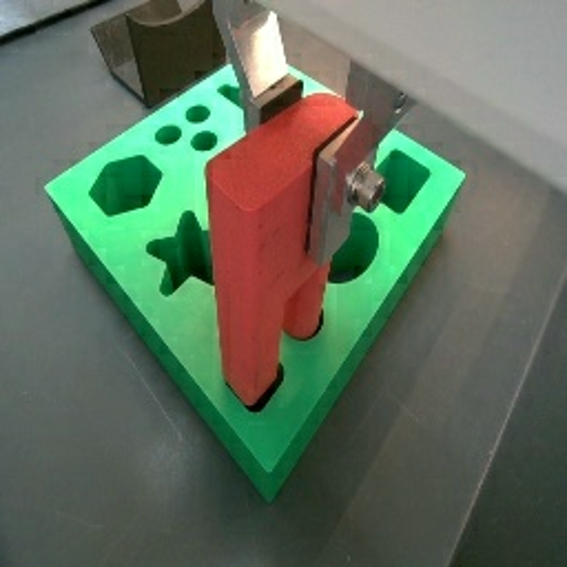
Q1. Need to know the nearer one: the green block at pixel (x=145, y=189) or the spot at (x=308, y=151). Answer in a sentence.
A1. The nearer one is the spot at (x=308, y=151).

Q2. How far back from the lens is the spot at (x=448, y=510)? Tell me briefly.
A2. 20.3 centimeters from the camera.

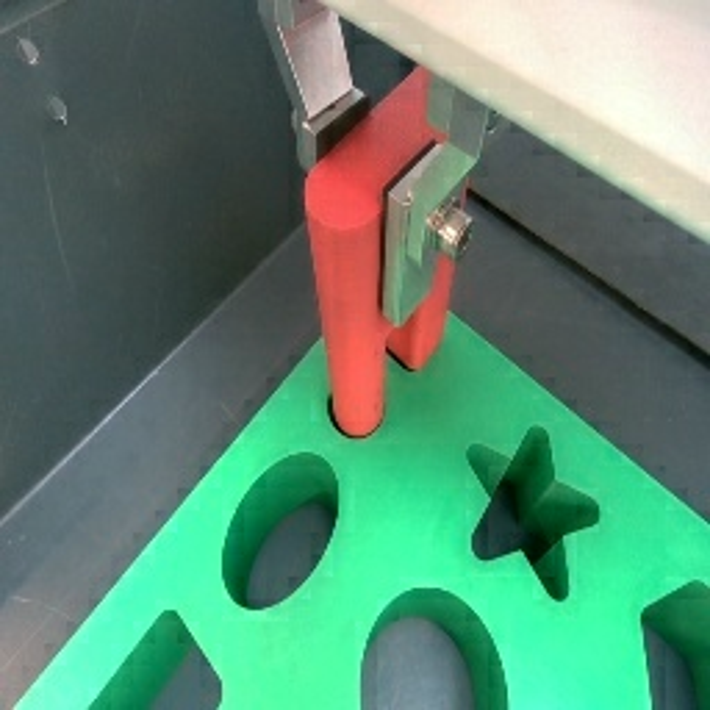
Q3. Need to know the nearer one: the round peg at pixel (x=348, y=292) or the star at pixel (x=533, y=514). Answer in a sentence.
A3. The nearer one is the round peg.

Q4. How far back from the lens is the spot at (x=270, y=256)? Tell me briefly.
A4. 30.7 centimeters from the camera.

